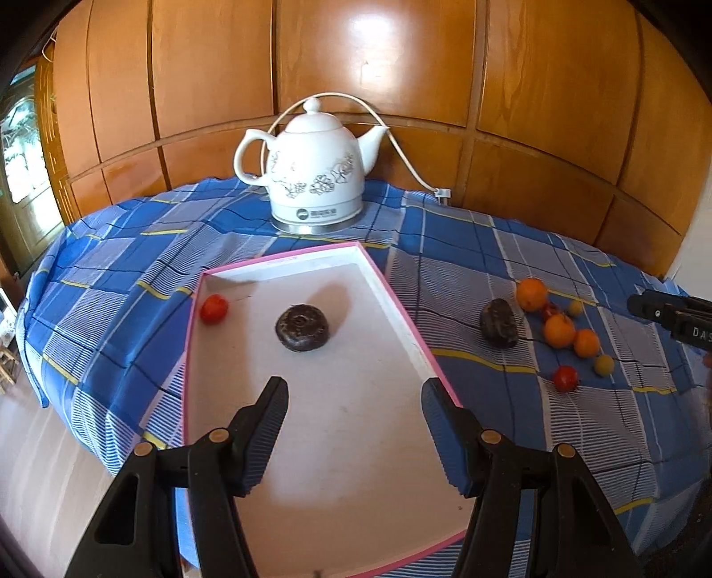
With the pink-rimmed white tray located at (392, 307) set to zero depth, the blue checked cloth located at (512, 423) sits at -6 cm.
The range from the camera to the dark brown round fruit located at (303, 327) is 22 cm.
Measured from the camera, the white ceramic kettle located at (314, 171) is 32 cm away.
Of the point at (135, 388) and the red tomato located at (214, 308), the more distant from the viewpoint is the red tomato located at (214, 308).
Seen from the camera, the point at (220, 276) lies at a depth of 28 cm.
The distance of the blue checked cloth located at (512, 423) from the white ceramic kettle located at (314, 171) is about 36 cm.
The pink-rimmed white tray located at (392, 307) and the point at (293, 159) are 24 cm apart.
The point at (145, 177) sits 58 cm from the camera.
